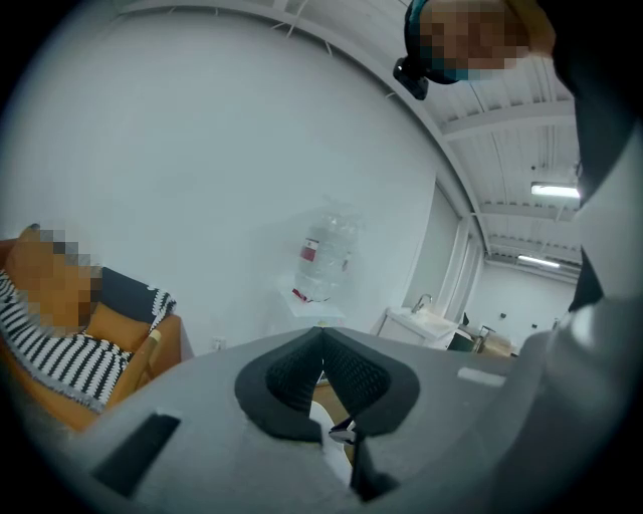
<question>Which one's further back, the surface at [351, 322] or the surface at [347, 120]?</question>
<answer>surface at [351, 322]</answer>
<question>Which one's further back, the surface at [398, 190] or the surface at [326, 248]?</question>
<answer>surface at [398, 190]</answer>
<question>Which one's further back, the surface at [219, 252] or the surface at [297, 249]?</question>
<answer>surface at [297, 249]</answer>
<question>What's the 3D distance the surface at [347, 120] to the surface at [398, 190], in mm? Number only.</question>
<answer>700</answer>
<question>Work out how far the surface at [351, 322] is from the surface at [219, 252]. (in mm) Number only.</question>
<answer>1070</answer>
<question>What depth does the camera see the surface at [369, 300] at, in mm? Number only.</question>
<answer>1222</answer>
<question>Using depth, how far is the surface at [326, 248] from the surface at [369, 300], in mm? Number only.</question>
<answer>776</answer>
